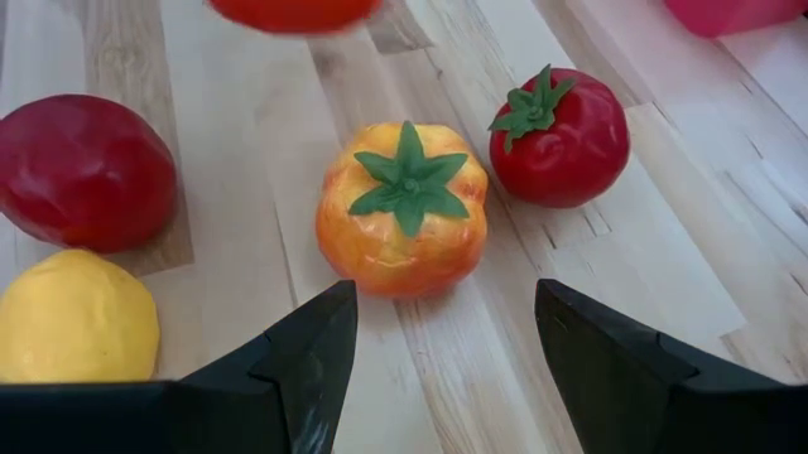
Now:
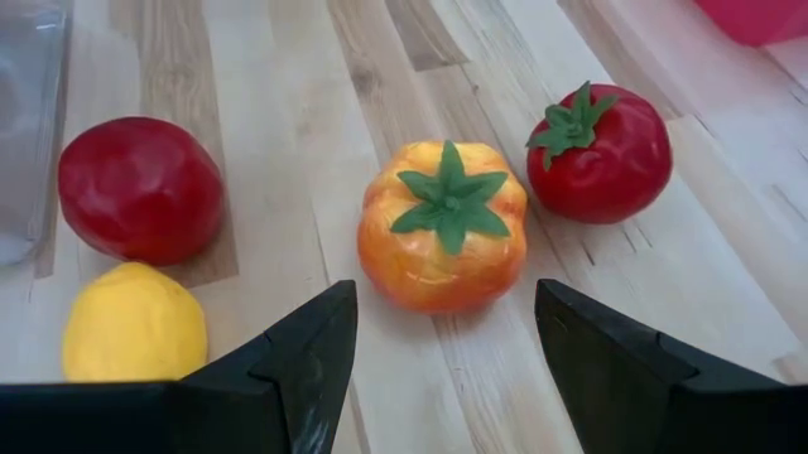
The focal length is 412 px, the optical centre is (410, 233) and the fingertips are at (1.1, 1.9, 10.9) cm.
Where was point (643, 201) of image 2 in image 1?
[602, 184]
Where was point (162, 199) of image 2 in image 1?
[105, 183]
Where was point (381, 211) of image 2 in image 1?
[339, 193]
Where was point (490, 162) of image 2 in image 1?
[450, 143]
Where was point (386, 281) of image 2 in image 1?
[345, 265]
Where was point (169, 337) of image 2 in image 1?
[114, 328]
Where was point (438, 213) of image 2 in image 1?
[397, 195]
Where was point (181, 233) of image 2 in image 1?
[128, 219]
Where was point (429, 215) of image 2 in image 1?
[388, 196]
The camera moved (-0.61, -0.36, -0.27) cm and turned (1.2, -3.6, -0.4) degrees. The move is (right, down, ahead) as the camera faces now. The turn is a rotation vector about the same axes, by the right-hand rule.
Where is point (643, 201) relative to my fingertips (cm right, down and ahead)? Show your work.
Same point in image 1: (602, 184)
Lens distortion: small
Without the rotation = (602, 184) rotated by (-1.2, 3.6, 0.4) degrees = (634, 193)
Parallax in x = 634 - 643 = -9 px, too small to triangulate
Estimated depth ≈ 19.4 cm
Right of the camera = (x - centre x) * depth / focal length = (643 - 410) * 19.4 / 412 = 11.0 cm
Down from the camera = (y - centre y) * depth / focal length = (201 - 233) * 19.4 / 412 = -1.5 cm
Offset = (right, down, depth) - fingertips = (11.0, -1.5, 19.4) - (1.1, 1.9, 10.9) = (9.9, -3.4, 8.5) cm
If I closed now, would that point be between the fingertips? no
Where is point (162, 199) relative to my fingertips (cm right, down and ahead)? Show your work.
Same point in image 1: (105, 183)
Lens distortion: small
Without the rotation = (105, 183) rotated by (-1.2, 3.6, 0.4) degrees = (144, 192)
Parallax in x = 144 - 162 = -18 px
Pixels from centre = 144 - 410 = -266 px
Depth = (focal length * move right - pixels from centre * move ahead) / parallax = (412 * (-0.61) - (-266) * (-0.27)) / (-18) = (-251.32 - 71.82) / (-18) = -323.14 / (-18) = 18.0 cm
Right of the camera = (x - centre x) * depth / focal length = (162 - 410) * 18.0 / 412 = -10.8 cm
Down from the camera = (y - centre y) * depth / focal length = (199 - 233) * 18.0 / 412 = -1.5 cm
Offset = (right, down, depth) - fingertips = (-10.8, -1.5, 18.0) - (1.1, 1.9, 10.9) = (-11.9, -3.4, 7.1) cm
If I closed now, would that point be between the fingertips? no
